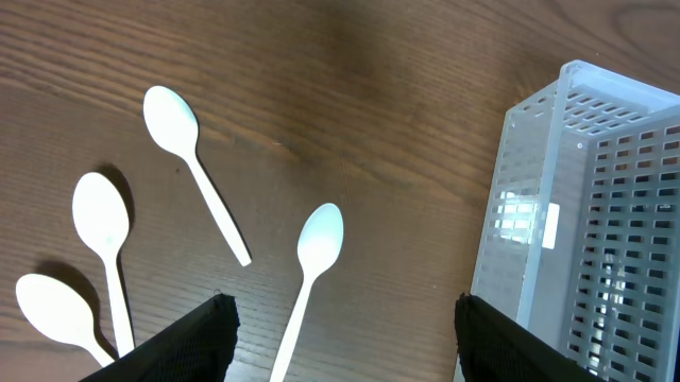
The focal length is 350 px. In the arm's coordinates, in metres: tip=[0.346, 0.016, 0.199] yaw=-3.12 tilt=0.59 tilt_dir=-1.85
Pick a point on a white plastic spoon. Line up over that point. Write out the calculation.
White plastic spoon: pixel (320, 243)
Going straight down, the gripper lands at: (294, 253)
Gap right in the image ≈ 0.022 m
Gap up in the image ≈ 0.009 m
Image right, in the arm's axes = (cos(yaw), sin(yaw)) = (cos(-3.12), sin(-3.12)) = (-1.000, -0.022)
Image up, in the arm's axes = (-sin(yaw), cos(yaw)) = (0.022, -1.000)
Move = gap right * image right + gap up * image up = 0.022 * (-1.000, -0.022) + 0.009 * (0.022, -1.000) = (-0.022, -0.009) m
New position = tip + move = (0.346, 0.016) + (-0.022, -0.009) = (0.324, 0.007) m
Length of the move = sqrt((-0.022)^2 + (-0.009)^2) = 0.024 m
Lined up to begin with (within 0.02 m)? 0.024 >= 0.02, so no
